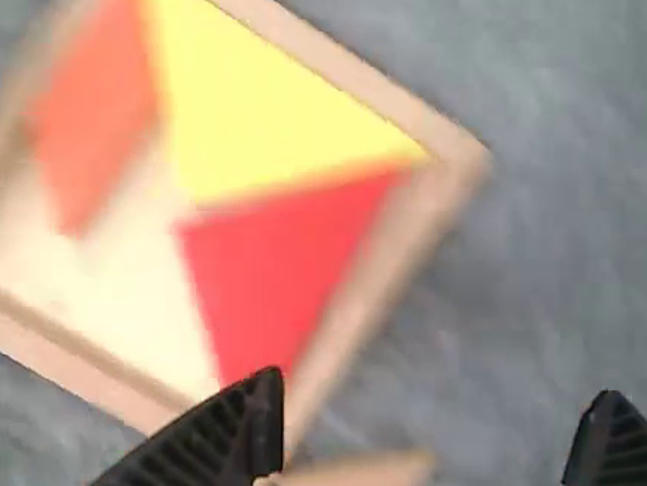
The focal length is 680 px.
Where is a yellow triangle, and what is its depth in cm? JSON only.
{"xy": [253, 118], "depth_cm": 19.0}
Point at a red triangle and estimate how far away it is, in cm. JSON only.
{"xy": [271, 259], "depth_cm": 19.1}
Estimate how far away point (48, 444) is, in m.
0.199
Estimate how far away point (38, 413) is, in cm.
19.8
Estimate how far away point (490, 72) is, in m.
0.197
